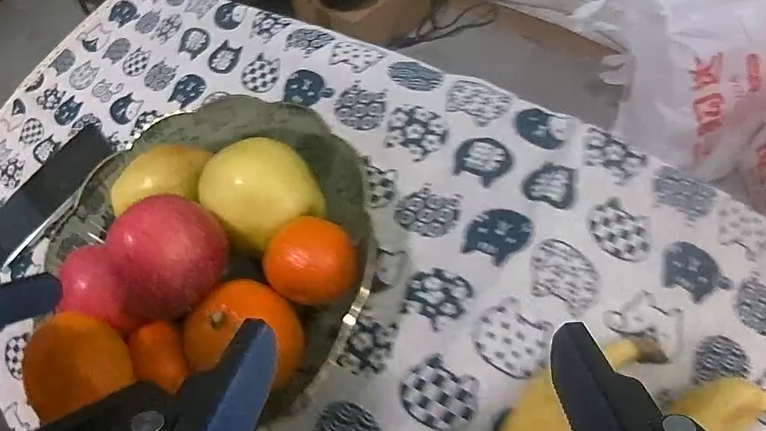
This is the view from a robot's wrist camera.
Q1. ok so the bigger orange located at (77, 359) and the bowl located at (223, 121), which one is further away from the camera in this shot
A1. the bowl

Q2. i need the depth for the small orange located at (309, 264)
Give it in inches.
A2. 9.0 in

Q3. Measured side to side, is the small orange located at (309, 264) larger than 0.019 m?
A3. yes

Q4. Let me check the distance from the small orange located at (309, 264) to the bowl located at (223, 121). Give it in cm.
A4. 14.4 cm

